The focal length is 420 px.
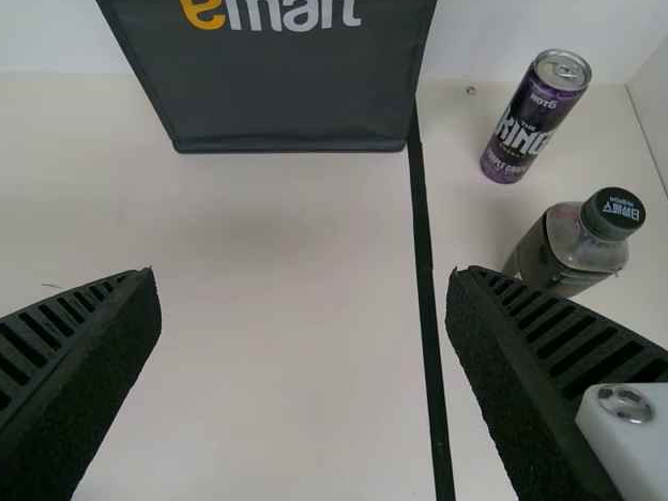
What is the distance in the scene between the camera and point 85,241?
1.560ft

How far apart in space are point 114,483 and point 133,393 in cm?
7.7

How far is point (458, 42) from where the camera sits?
544 mm

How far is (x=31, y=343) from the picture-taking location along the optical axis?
80 mm

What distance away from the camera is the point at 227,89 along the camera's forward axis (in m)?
0.44

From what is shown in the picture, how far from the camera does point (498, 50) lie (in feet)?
1.82

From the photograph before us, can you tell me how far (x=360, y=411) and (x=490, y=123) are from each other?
0.41 metres

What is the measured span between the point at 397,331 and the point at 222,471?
0.21 m

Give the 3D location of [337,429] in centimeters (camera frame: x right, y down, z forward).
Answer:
(0.4, 17.0, 39.6)

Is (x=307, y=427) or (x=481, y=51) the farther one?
(x=481, y=51)

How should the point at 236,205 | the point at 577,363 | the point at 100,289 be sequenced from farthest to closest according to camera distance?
the point at 236,205
the point at 100,289
the point at 577,363

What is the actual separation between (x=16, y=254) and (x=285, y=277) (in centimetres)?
30.5

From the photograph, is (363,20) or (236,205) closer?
(363,20)

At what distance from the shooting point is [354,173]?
0.52 metres

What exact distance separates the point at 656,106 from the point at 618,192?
0.33 m

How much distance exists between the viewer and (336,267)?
0.47m

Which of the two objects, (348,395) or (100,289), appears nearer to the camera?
(100,289)

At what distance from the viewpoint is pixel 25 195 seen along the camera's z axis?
0.50 m

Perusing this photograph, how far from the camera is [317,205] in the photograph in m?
0.50

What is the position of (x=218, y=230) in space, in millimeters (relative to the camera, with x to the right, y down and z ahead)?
(-132, -23, 484)

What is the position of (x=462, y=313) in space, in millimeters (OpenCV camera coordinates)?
(32, 15, 103)

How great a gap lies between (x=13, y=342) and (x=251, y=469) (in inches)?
13.79

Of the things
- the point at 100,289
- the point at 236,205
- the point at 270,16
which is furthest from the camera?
the point at 236,205
